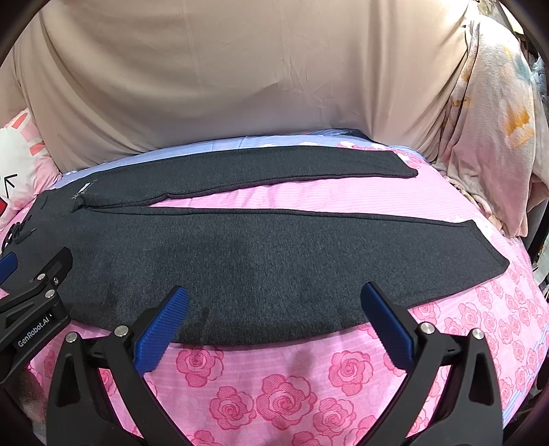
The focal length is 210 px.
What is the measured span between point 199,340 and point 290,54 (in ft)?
1.58

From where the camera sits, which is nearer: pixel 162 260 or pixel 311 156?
pixel 162 260

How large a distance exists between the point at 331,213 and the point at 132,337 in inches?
9.32

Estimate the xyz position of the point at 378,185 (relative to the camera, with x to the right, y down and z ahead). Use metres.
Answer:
(0.183, -0.065, 0.333)

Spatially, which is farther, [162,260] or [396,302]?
[162,260]

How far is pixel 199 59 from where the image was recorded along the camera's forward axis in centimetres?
30.5

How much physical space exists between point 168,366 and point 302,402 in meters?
0.10

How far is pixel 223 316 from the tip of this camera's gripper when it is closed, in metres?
0.06

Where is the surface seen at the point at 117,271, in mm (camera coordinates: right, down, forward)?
(-165, 52, 175)

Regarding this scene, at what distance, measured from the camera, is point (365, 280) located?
17.7 cm

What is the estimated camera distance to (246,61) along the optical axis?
0.33 m

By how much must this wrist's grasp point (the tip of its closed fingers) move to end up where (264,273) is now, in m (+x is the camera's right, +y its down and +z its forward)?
(-0.010, 0.009, 0.055)

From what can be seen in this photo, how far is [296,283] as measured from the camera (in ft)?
0.58

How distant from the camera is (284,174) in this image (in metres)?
0.33

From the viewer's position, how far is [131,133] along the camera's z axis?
428 mm

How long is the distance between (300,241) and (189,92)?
1.264 ft

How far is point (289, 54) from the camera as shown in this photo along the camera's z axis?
12.92 inches

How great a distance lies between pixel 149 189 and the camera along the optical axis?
0.29 meters

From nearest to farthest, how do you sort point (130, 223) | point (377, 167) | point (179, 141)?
point (130, 223) → point (377, 167) → point (179, 141)

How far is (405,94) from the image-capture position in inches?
15.18

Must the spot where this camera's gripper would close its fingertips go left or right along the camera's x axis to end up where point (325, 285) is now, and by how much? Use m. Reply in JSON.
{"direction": "right", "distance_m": 0.043}

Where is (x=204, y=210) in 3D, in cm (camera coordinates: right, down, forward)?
(-8.7, -1.6, 25.6)

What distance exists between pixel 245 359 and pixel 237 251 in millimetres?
104

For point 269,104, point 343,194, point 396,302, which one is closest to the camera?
point 396,302

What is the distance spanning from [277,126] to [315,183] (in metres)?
0.25

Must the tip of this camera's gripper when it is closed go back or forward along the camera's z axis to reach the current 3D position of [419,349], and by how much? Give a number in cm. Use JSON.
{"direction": "back", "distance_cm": 7.5}

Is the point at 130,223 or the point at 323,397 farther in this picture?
the point at 130,223
